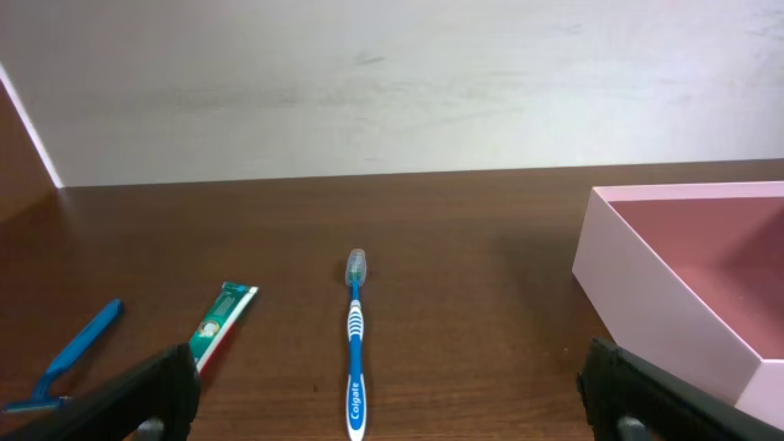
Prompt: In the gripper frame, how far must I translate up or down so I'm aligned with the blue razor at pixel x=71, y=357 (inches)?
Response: 6 in down

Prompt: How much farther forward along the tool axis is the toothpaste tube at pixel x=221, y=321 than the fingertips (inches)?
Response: 8 in

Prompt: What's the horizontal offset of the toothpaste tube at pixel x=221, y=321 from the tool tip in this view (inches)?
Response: 6 in to the left

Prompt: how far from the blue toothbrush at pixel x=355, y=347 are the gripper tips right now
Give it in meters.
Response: 0.23 m

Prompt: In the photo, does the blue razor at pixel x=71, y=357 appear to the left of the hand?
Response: yep

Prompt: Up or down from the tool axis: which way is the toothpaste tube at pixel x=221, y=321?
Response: down

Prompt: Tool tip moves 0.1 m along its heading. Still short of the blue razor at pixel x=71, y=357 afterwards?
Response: yep

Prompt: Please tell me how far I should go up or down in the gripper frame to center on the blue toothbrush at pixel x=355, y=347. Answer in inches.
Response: 6 in down

